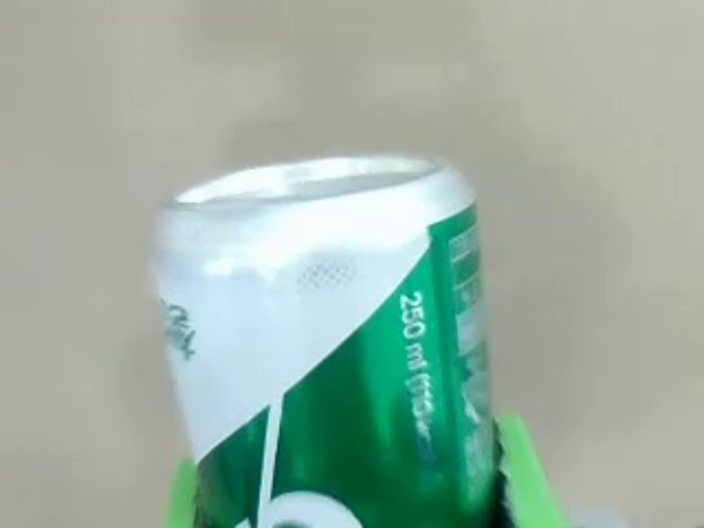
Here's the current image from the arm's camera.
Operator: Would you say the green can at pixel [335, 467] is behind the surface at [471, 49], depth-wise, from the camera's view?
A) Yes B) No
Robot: B
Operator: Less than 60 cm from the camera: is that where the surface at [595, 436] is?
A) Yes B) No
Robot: A
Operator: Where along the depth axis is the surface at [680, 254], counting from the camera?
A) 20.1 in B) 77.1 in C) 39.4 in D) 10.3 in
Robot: D
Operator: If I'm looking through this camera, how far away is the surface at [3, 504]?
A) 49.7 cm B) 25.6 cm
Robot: B
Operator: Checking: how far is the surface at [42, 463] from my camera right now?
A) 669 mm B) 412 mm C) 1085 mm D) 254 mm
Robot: D
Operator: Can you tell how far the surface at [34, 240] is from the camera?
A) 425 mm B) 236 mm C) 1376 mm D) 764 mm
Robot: B
